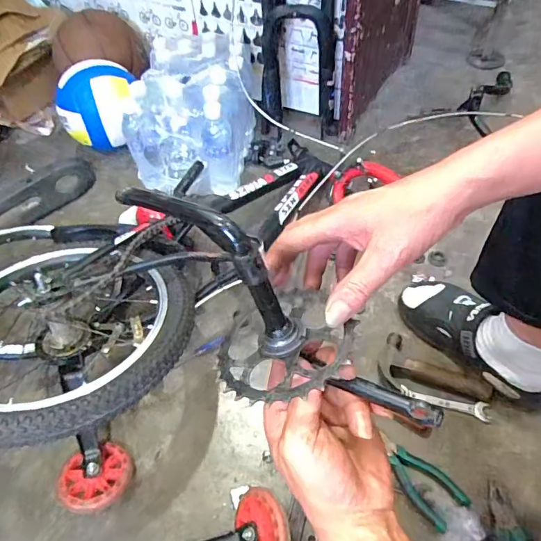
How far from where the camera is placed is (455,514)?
23.53 inches

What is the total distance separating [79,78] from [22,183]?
28.6cm

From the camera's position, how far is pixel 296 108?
1.19 metres

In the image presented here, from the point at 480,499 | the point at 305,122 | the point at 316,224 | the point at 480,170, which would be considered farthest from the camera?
the point at 305,122

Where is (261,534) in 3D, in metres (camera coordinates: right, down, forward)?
(-0.012, 0.332, 0.563)

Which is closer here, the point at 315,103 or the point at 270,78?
the point at 270,78

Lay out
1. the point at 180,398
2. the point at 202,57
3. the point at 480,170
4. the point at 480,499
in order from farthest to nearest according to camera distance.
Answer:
the point at 202,57, the point at 180,398, the point at 480,499, the point at 480,170

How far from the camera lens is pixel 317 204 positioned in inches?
38.70

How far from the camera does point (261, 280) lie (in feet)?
0.94

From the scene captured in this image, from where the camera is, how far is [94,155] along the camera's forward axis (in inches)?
44.05

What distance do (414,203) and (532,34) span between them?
141.8 centimetres

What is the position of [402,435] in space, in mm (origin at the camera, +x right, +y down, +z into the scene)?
(197, 247, 668)

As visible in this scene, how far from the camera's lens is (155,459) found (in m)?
0.69

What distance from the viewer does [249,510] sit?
1.935ft

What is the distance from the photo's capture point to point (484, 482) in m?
0.62

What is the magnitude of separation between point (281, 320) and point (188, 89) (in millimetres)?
749

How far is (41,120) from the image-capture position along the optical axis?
118.4cm

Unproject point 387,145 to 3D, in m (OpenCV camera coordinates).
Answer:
(0.277, -0.295, 1.056)

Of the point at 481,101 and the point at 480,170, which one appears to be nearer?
the point at 480,170

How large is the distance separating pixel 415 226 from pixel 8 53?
4.111 feet

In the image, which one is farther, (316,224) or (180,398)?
(180,398)

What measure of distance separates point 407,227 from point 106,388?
401 millimetres

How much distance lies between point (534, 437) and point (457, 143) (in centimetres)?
67.5
